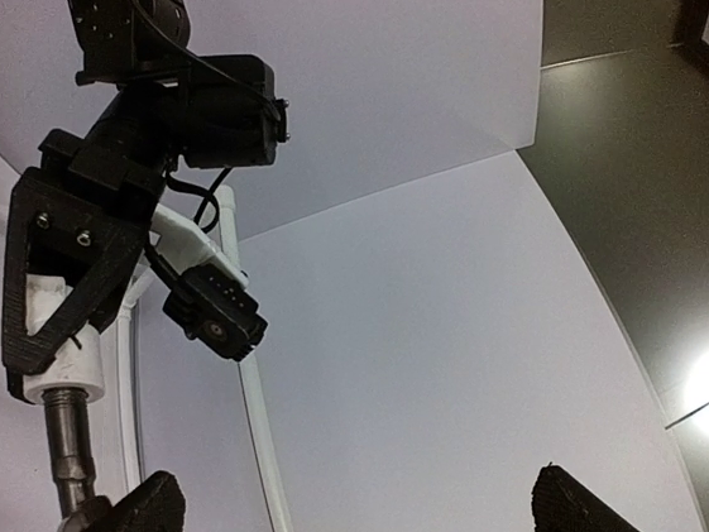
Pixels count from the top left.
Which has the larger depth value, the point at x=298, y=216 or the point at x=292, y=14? the point at x=298, y=216
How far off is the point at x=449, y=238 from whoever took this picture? about 85.5 cm
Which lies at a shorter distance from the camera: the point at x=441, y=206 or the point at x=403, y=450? the point at x=403, y=450
